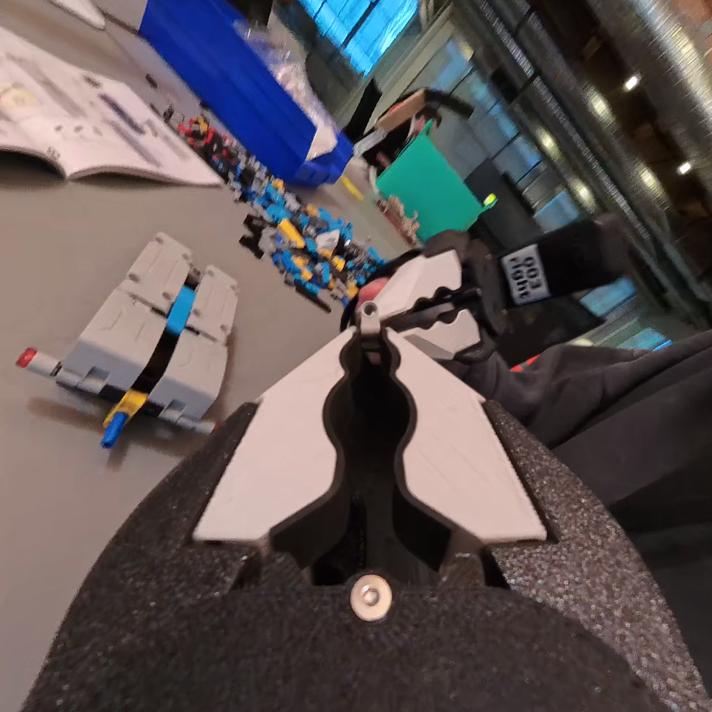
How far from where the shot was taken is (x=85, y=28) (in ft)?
1.36

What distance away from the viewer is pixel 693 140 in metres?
2.85

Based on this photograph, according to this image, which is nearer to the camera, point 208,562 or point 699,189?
point 208,562

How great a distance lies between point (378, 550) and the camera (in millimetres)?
204

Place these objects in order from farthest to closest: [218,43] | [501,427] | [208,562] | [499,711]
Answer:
[218,43]
[501,427]
[208,562]
[499,711]

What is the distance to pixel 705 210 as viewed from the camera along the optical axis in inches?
164.58

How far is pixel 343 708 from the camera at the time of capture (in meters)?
0.04

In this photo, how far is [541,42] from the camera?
14.221ft

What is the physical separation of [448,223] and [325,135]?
3.170 feet

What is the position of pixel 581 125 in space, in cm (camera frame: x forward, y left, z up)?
(470.9, -303.5, 307.0)

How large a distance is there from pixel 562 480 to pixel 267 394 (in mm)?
73

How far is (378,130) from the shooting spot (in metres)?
1.61

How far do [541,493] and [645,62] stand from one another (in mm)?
4215

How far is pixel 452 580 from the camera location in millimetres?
55

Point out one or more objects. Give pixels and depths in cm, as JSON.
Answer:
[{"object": "partly built grey brick assembly", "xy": [152, 340], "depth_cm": 16.3}, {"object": "blue bin", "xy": [235, 71], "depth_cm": 51.2}, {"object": "grey table", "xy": [41, 469], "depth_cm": 14.1}, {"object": "open instruction booklet", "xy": [55, 117], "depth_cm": 25.8}]

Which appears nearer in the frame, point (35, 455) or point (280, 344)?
point (35, 455)

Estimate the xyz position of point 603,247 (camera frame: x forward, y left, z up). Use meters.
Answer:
(0.211, -0.151, 0.066)

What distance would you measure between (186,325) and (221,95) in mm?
504
